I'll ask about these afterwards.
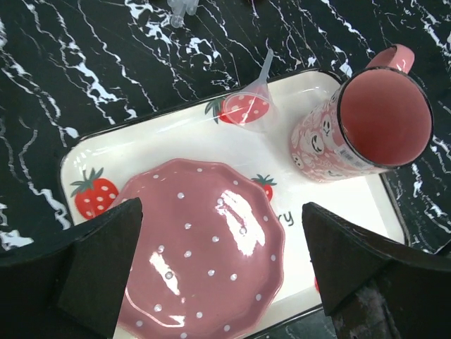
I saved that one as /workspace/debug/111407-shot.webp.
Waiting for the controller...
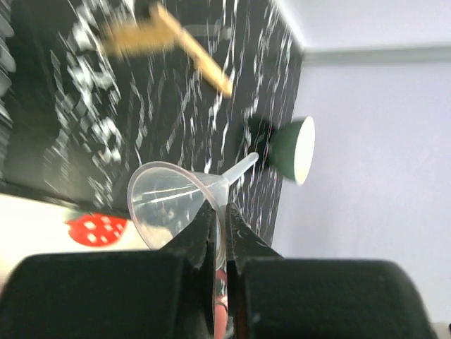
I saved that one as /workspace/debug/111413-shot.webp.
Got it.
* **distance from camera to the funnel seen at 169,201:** 18.3 centimeters
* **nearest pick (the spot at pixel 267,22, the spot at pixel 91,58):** the spot at pixel 91,58
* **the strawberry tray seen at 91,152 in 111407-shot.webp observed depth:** 30.0 centimeters
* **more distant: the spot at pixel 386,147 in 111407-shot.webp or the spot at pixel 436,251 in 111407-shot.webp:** the spot at pixel 436,251 in 111407-shot.webp
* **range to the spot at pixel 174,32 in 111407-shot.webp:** 34.1 centimeters
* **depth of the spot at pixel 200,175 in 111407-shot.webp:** 30.4 centimeters
